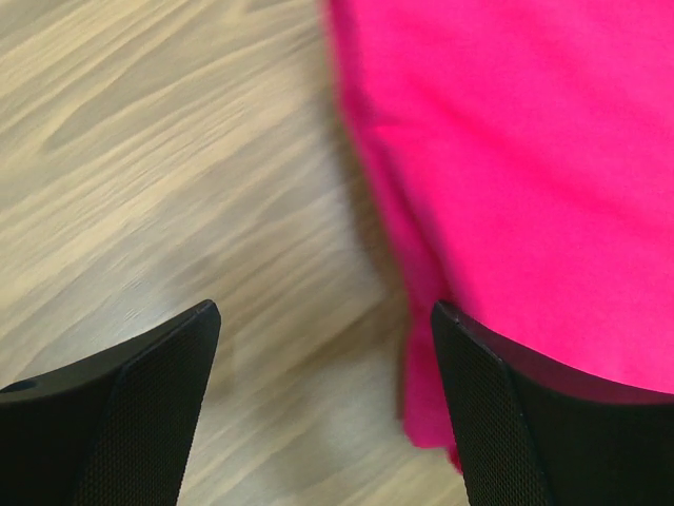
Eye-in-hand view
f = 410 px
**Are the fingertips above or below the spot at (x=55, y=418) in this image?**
above

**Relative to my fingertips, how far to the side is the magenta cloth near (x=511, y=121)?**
7.5 cm right

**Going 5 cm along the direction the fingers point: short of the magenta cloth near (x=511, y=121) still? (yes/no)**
yes

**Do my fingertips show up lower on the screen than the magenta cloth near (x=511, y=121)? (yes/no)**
yes

